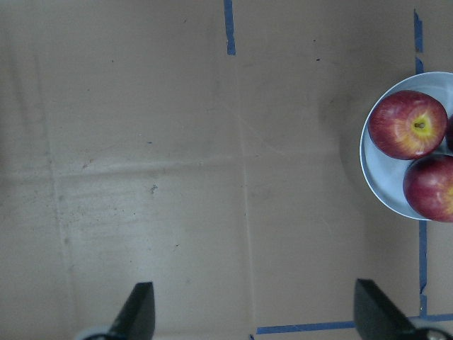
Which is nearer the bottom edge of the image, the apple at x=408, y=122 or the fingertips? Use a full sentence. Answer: The fingertips are nearer the bottom of the image than the apple at x=408, y=122.
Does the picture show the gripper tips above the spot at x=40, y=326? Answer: Yes.
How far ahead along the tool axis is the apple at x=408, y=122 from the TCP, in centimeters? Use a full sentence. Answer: The apple at x=408, y=122 lies ahead of the gripper tips, along the gripper axis, by 20.2 centimeters.
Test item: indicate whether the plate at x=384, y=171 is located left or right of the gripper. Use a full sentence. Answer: Relative to my fingers, the plate at x=384, y=171 is on my right.
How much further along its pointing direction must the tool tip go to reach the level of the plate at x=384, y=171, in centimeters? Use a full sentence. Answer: The forward distance from the fingertips along the approach axis to the plate at x=384, y=171 is 26.2 centimeters.
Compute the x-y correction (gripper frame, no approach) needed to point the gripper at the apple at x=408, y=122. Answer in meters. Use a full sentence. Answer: The in-plane displacement from the gripper axis to the apple at x=408, y=122 amounts to 0.179 meters right and 0.087 meters up.
